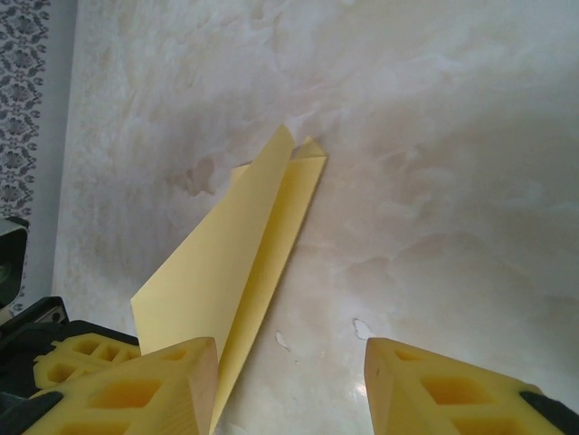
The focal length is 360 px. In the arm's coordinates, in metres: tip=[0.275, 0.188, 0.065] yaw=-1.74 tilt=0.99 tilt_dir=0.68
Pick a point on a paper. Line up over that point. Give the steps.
Paper: at (213, 287)
Where the gripper would land: (404, 331)
Offset right in the image ~ -0.065 m
Offset up in the image ~ 0.015 m
Image right, in the arm's axes = (cos(yaw), sin(yaw)) = (cos(-1.74), sin(-1.74)) = (-0.168, -0.986)
Image up, in the arm's axes = (-sin(yaw), cos(yaw)) = (0.986, -0.168)
Move = offset right * image right + offset up * image up = -0.065 * (-0.168, -0.986) + 0.015 * (0.986, -0.168) = (0.026, 0.062) m
New position = tip + move = (0.275, 0.188) + (0.026, 0.062) = (0.301, 0.250) m
Length of the move = sqrt(0.026**2 + 0.062**2) = 0.067 m
Lined up already (within 0.02 m)? 0.067 >= 0.02, so no
